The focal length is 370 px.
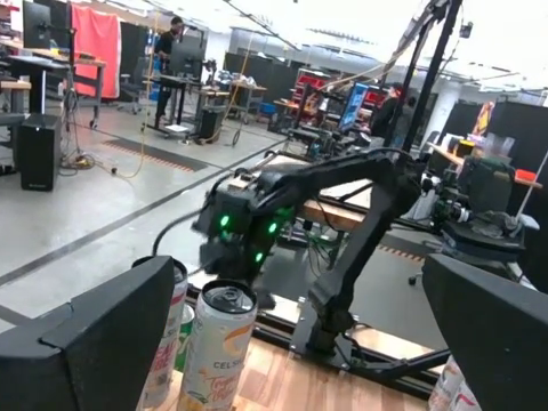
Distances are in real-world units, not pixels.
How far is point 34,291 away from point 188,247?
1087 millimetres

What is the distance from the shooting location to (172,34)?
5101 millimetres

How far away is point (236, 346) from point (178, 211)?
3.267 m

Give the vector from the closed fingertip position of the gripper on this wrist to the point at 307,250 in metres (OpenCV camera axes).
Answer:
(0.264, 0.348, 2.913)

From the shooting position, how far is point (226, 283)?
14.53 inches

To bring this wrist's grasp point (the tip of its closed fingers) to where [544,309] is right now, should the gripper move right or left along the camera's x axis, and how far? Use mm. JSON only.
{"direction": "right", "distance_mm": 43}

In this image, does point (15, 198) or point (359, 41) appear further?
point (359, 41)

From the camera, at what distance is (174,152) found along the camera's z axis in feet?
16.792

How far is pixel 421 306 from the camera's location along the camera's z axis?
2891 millimetres

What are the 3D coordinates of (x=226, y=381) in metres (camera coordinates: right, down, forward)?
(-0.045, 0.168, 0.349)

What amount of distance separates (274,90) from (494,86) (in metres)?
2.960

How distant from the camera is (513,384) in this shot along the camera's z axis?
0.244 feet

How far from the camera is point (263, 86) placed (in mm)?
5564

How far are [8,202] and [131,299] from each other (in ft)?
11.550

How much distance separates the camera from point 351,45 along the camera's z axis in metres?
5.149

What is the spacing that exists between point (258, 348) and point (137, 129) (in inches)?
215.96

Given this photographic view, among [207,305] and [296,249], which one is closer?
[207,305]

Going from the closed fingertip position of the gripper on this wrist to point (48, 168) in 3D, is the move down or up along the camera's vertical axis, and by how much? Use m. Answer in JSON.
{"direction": "up", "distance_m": 0.346}

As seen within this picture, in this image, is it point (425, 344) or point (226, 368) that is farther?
point (425, 344)

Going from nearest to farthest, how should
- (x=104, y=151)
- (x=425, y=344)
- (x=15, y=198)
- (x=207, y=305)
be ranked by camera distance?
(x=207, y=305) → (x=425, y=344) → (x=15, y=198) → (x=104, y=151)

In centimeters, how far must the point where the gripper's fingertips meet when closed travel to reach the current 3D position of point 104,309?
5.7

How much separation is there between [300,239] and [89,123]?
13.044ft

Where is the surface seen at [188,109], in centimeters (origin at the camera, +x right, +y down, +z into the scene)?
(-135.0, -152.8, 584.8)

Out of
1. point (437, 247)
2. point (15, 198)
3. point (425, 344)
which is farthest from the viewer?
point (437, 247)

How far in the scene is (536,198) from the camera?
12.148ft

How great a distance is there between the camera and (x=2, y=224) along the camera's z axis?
2586mm

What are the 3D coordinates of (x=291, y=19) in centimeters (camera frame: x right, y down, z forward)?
(24.5, -259.3, 517.0)
